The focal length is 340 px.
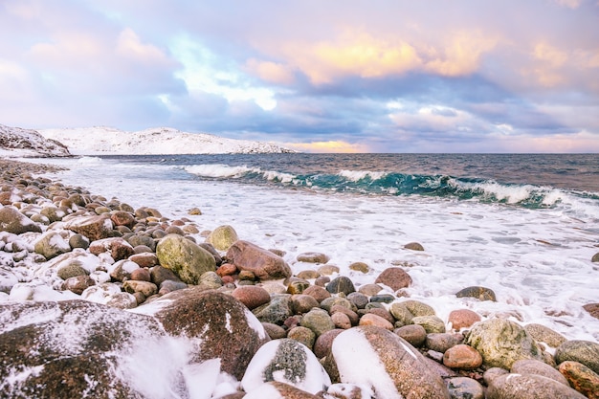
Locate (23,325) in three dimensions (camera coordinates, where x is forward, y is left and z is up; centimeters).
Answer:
(161, 130, -60)

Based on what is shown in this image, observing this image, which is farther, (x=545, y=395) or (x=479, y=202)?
(x=479, y=202)

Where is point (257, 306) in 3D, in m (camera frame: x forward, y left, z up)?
(3.55, 0.43, -1.11)

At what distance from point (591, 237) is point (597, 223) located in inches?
91.0

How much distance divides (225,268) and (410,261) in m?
2.90

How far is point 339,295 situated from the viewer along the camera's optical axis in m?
4.12

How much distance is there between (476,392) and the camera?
7.87 feet

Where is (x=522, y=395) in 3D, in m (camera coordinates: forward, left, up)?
(2.12, -1.38, -1.22)

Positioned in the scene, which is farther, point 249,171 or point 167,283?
point 249,171

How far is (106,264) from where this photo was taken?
4.13 m

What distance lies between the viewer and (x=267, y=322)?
3146 millimetres

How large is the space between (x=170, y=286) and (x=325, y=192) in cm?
1231

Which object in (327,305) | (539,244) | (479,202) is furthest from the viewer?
(479,202)

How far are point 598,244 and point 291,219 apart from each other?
254 inches

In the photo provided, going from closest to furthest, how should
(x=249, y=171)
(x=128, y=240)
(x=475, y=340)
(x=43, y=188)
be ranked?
(x=475, y=340)
(x=128, y=240)
(x=43, y=188)
(x=249, y=171)

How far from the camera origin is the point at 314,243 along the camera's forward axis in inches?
256

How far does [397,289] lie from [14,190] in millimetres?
8432

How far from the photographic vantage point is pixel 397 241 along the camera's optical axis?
22.0ft

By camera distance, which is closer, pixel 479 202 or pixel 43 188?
pixel 43 188

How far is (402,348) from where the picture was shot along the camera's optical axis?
229cm

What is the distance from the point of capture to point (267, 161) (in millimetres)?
49844

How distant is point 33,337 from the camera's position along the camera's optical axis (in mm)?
1551

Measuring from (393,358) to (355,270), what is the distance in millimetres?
2915
